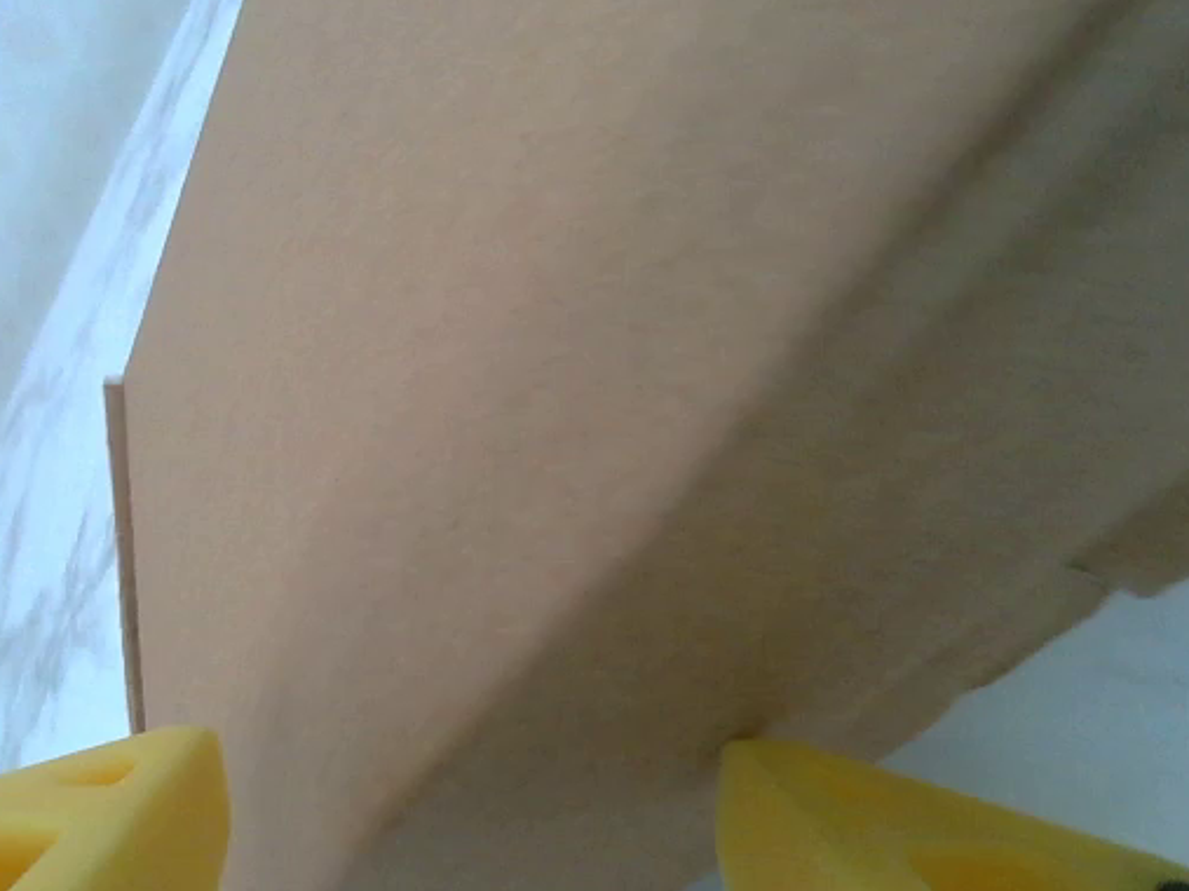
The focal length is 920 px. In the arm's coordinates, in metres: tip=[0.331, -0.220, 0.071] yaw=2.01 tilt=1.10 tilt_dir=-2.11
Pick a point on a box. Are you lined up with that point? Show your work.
Box: pixel (613, 334)
Going straight down, the gripper lands at: (477, 779)
Offset right in the image ≈ 0.033 m
Offset up in the image ≈ 0.033 m
Image right, in the arm's axes = (cos(yaw), sin(yaw)) = (cos(2.01), sin(2.01)) = (-0.425, 0.905)
Image up, in the arm's axes = (-sin(yaw), cos(yaw)) = (-0.905, -0.425)
Move = offset right × image right + offset up × image up = 0.033 × (-0.425, 0.905) + 0.033 × (-0.905, -0.425) = (-0.044, 0.016) m
Target = tip + move = (0.331, -0.220) + (-0.044, 0.016) = (0.287, -0.204) m
Length of the move = √((-0.044)² + 0.016²) = 0.047 m
Lined up (within 0.02 m)? 0.047 ≥ 0.02, so no
